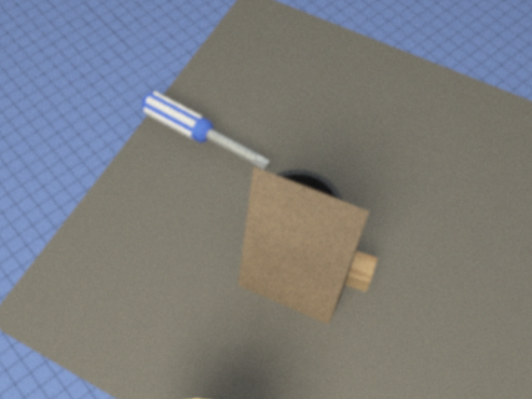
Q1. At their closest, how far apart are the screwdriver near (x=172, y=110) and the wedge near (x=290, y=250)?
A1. Approximately 7 cm.

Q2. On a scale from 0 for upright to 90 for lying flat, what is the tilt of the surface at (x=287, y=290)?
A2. Approximately 11 deg.

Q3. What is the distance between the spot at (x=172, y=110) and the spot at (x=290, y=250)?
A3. Approximately 16 cm.

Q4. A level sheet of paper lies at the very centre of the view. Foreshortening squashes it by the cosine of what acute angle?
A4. Approximately 31 deg.

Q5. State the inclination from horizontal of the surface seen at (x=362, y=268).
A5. Approximately 0 deg.

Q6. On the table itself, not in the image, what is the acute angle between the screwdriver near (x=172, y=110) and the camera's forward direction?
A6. Approximately 60 deg.

